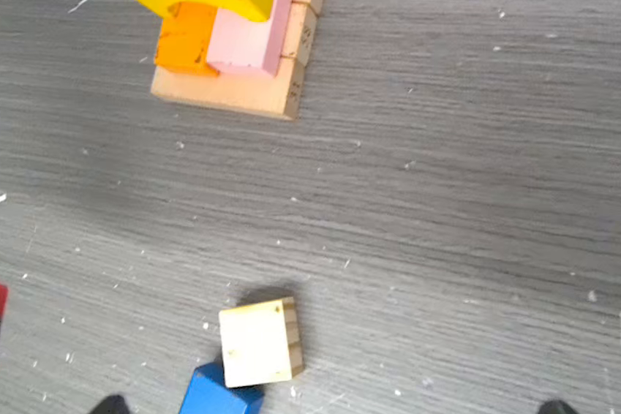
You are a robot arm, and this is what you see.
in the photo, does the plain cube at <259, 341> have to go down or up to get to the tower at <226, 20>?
Up
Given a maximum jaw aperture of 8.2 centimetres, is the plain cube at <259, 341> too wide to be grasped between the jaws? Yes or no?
No
